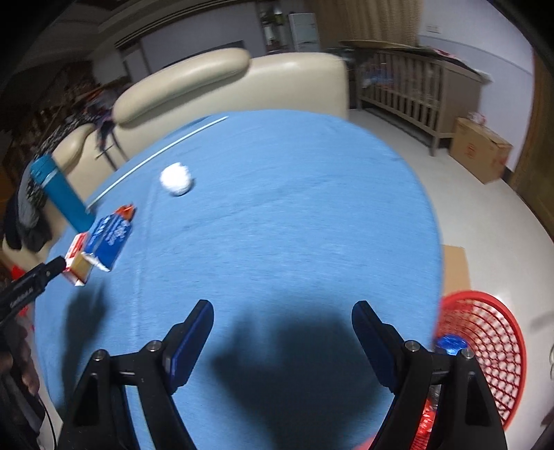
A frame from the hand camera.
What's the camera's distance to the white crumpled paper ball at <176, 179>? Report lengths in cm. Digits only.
30.3
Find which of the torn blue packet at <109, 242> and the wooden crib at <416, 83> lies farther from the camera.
wooden crib
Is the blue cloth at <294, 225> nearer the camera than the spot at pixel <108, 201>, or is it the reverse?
blue cloth at <294, 225>
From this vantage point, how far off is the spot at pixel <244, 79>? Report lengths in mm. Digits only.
545
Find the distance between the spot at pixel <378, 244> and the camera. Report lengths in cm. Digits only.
20.6
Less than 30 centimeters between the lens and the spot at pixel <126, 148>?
no
